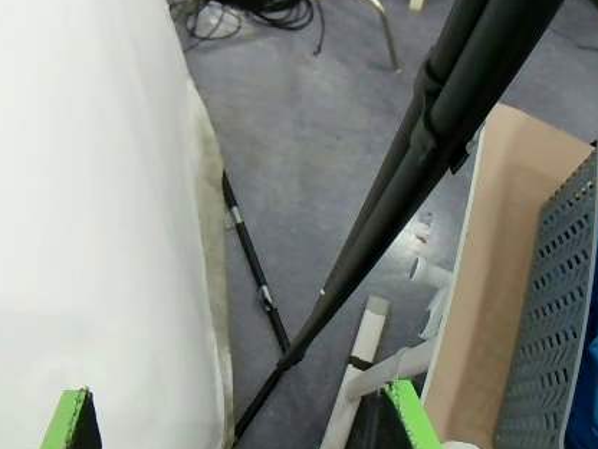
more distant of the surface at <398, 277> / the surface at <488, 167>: The surface at <398, 277>
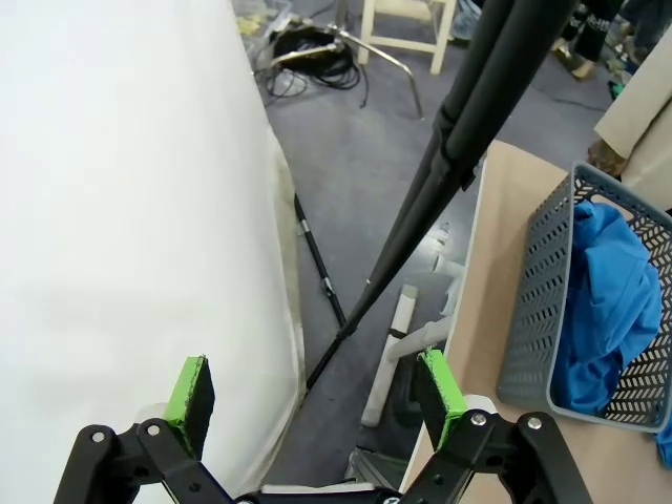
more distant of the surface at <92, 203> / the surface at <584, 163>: The surface at <584, 163>
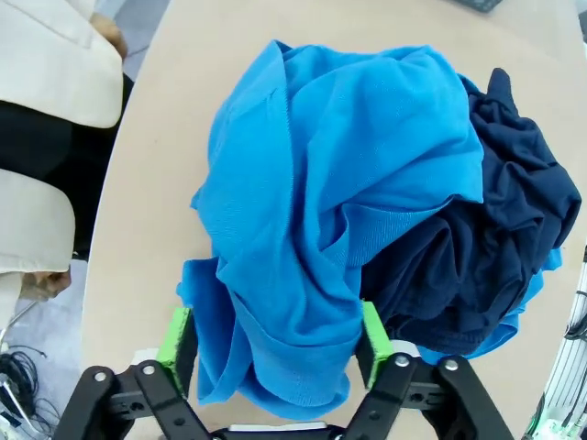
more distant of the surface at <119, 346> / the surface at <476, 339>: The surface at <119, 346>
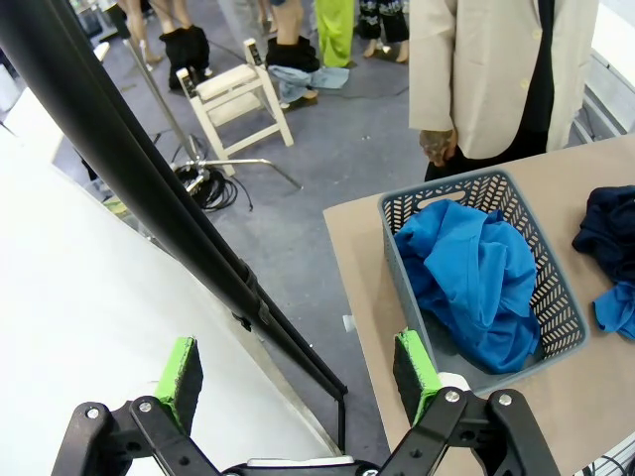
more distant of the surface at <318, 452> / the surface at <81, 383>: The surface at <318, 452>
